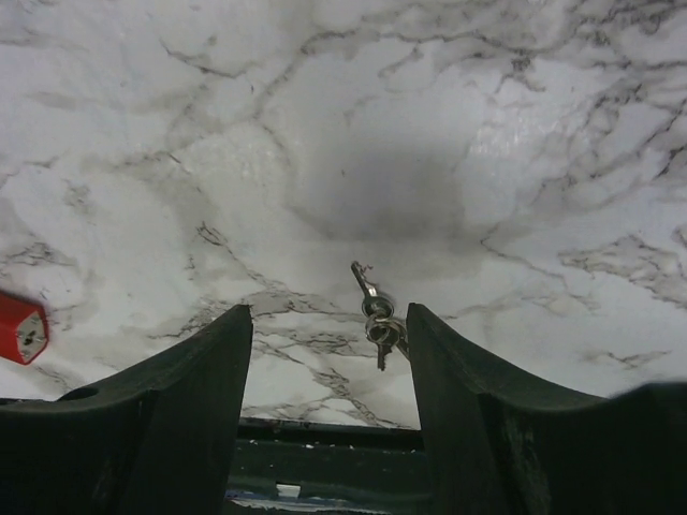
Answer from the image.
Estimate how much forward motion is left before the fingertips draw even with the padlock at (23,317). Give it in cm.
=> 3.5 centimetres
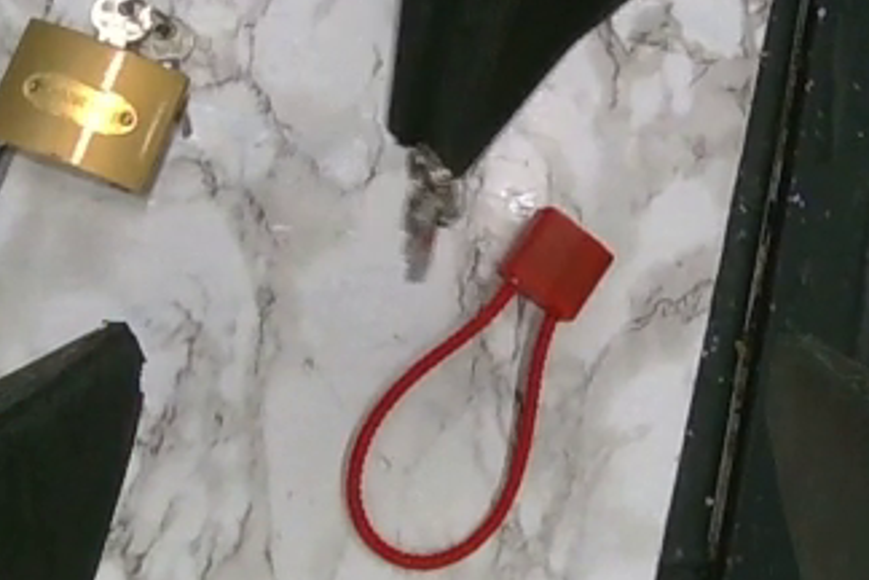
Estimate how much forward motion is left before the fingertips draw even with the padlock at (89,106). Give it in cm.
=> 17.9 centimetres
